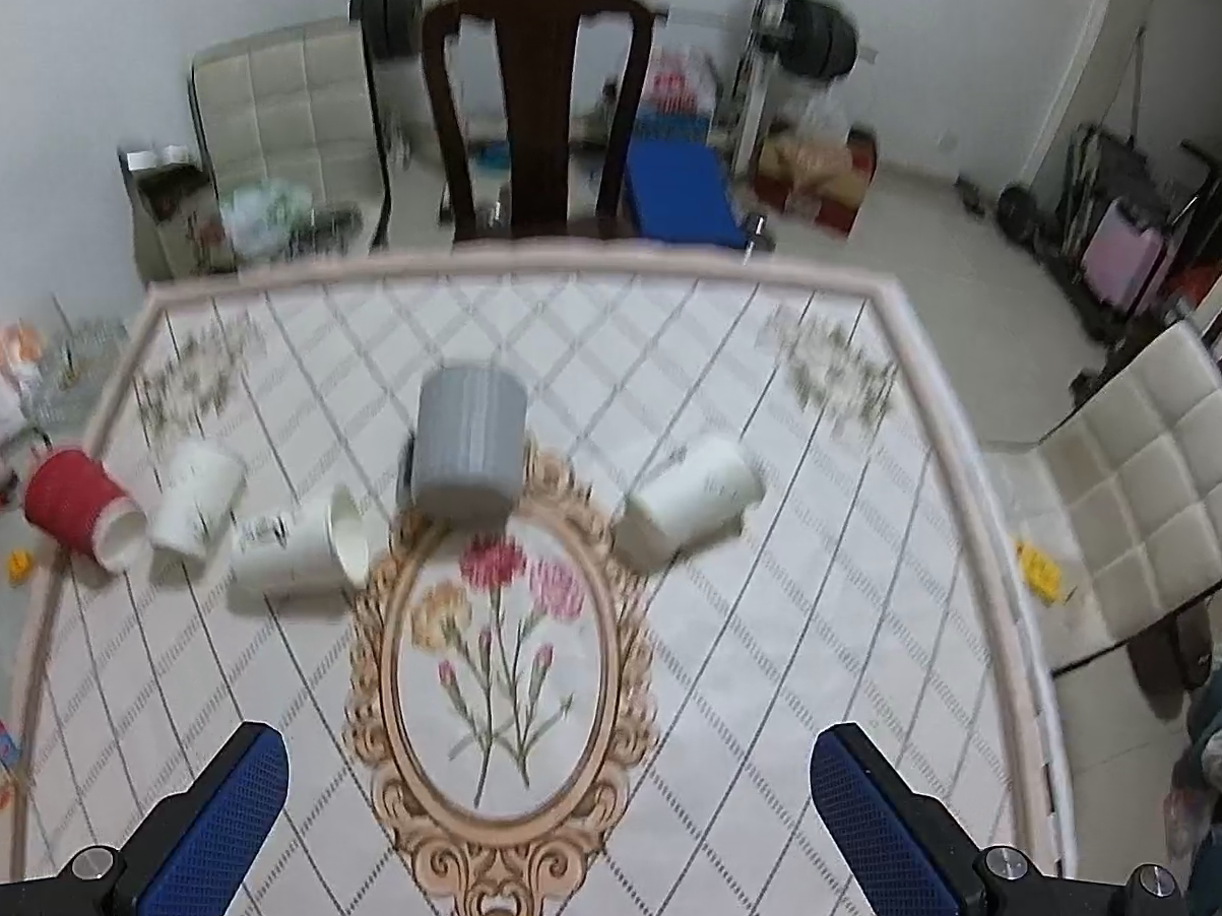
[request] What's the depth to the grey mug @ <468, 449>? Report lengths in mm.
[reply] The z-distance from the camera to the grey mug @ <468, 449> is 429 mm.
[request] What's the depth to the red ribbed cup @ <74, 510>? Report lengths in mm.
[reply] The z-distance from the camera to the red ribbed cup @ <74, 510> is 419 mm.
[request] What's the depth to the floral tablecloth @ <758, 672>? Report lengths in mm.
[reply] The z-distance from the camera to the floral tablecloth @ <758, 672> is 440 mm.
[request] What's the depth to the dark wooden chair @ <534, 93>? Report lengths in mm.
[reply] The z-distance from the camera to the dark wooden chair @ <534, 93> is 949 mm.
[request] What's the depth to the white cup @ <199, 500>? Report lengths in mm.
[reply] The z-distance from the camera to the white cup @ <199, 500> is 443 mm.
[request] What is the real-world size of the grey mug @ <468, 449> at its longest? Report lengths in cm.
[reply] The length of the grey mug @ <468, 449> is about 12.1 cm.
